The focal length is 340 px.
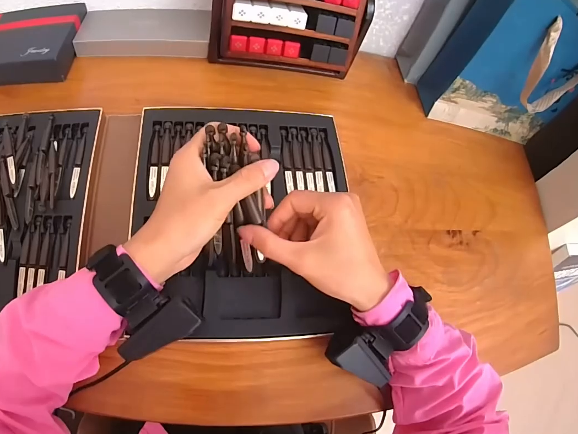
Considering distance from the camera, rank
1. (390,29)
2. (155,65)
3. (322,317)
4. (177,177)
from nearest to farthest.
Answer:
1. (177,177)
2. (322,317)
3. (155,65)
4. (390,29)

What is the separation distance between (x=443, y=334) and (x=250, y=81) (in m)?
0.366

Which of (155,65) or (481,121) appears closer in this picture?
(155,65)

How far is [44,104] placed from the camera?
32.6 centimetres

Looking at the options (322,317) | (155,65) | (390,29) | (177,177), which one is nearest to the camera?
(177,177)

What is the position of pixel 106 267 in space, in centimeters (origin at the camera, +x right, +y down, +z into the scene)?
(-12.6, 3.7, 21.2)

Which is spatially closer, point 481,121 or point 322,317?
point 322,317

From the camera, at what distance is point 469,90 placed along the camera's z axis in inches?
16.17

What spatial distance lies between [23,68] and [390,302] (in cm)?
48.0

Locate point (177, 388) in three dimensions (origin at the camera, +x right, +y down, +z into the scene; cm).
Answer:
(-9.2, 15.7, 26.7)

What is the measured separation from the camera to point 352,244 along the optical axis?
0.264m

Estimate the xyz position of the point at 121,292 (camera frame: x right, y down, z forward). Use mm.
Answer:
(-115, 55, 215)

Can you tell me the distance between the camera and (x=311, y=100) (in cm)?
42.4

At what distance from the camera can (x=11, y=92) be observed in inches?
12.51

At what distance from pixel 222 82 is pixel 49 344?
0.354m

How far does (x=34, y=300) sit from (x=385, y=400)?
0.347 metres

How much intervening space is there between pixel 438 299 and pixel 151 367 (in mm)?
321

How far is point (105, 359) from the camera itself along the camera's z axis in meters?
0.239

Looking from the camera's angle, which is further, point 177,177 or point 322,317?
point 322,317

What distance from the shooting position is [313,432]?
0.542 metres

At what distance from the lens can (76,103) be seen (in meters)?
0.336

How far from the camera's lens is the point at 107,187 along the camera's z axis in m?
0.314

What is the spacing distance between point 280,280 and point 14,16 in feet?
1.684
